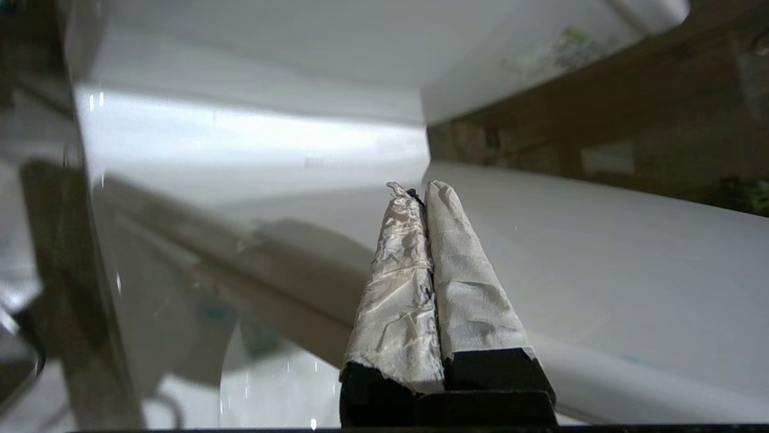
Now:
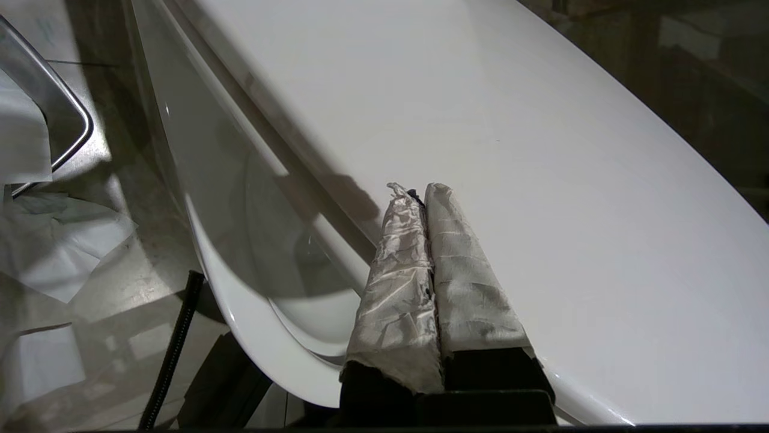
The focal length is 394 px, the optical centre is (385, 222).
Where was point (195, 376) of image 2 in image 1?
out of view
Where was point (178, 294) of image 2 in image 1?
out of view
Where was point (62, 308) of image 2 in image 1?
out of view
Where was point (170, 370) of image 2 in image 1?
out of view
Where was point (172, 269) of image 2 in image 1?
out of view
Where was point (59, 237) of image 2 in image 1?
out of view
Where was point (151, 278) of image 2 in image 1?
out of view
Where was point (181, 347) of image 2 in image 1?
out of view
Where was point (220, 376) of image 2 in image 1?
out of view
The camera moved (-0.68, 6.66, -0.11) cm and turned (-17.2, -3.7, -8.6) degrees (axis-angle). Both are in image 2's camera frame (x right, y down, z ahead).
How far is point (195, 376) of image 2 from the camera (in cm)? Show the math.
Match in image 1: out of view, so can't triangulate
Estimated depth ~ 78.6 cm
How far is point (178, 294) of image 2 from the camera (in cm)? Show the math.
Match in image 1: out of view, so can't triangulate
Estimated depth ~ 74.9 cm
